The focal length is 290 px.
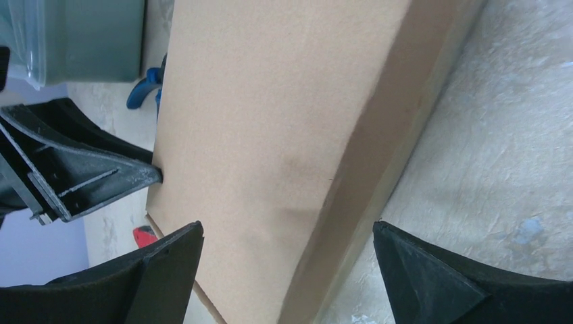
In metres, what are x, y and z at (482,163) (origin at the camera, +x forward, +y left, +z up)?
(0.146, -0.096, 0.002)

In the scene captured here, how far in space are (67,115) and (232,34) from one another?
0.190 metres

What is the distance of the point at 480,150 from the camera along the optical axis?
0.480 ft

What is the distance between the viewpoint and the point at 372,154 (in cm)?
12.1

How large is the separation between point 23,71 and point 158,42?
143 mm

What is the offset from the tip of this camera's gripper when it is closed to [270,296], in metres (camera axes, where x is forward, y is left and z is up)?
(0.023, 0.011, -0.050)

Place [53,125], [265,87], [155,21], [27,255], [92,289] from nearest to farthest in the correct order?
1. [92,289]
2. [265,87]
3. [53,125]
4. [155,21]
5. [27,255]

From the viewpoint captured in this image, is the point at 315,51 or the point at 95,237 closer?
the point at 315,51

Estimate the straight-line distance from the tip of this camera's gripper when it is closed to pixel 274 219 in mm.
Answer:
16

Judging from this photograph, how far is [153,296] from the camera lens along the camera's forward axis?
0.092m

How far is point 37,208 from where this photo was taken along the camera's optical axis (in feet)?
0.771

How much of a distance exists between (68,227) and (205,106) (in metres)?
0.729

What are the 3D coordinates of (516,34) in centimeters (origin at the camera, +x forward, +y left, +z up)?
(13.3, -10.3, 6.1)

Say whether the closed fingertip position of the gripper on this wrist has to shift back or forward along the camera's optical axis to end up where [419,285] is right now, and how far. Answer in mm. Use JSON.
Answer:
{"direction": "back", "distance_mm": 55}

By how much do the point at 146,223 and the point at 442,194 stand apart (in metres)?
0.427

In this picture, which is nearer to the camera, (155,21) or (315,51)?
(315,51)

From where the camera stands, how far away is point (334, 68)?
0.125 metres

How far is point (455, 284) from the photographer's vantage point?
2.87 inches

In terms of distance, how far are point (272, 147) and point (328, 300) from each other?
0.444 feet

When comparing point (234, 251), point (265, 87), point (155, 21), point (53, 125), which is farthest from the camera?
point (155, 21)

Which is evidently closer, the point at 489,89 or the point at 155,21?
the point at 489,89

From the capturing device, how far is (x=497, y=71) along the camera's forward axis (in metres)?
0.139

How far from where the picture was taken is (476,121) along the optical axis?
5.77 inches

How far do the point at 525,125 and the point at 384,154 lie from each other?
2.85 inches

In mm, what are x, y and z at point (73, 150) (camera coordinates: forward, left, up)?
(231, 174, 13)

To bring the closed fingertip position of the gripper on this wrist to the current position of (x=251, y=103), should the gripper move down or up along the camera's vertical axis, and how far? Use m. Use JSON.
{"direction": "up", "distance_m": 0.061}

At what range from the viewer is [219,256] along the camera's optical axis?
205 mm
